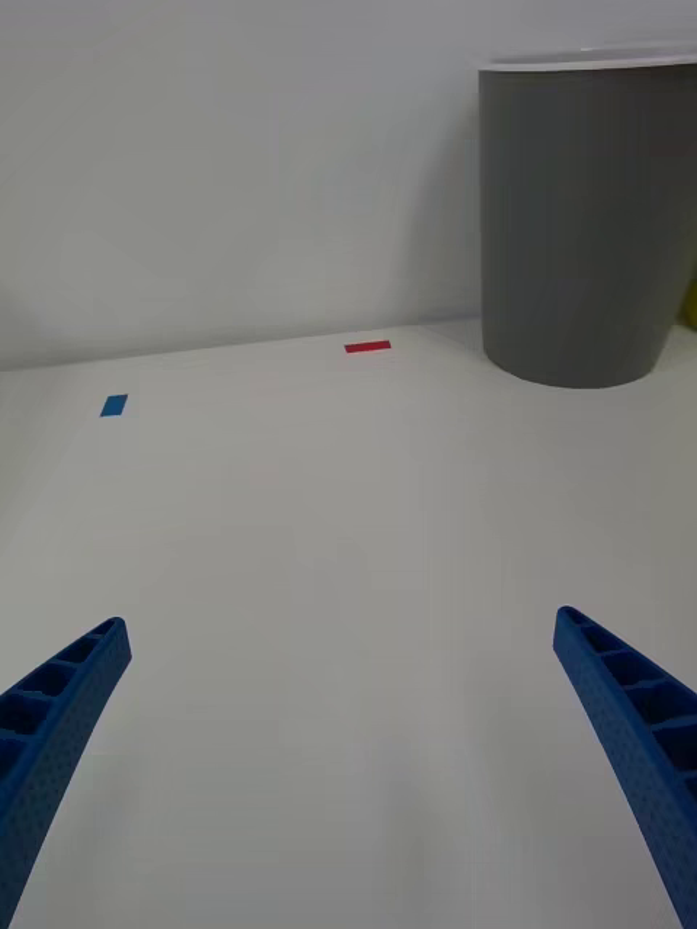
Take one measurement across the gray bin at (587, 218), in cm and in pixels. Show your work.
Physical size ≈ 28.8 cm
Opposite edges: (587, 48), (587, 388)
Size in pixels = 388 − 48 = 340 px
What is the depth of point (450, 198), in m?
0.540
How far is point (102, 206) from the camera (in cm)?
50.8
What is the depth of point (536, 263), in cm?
43.3
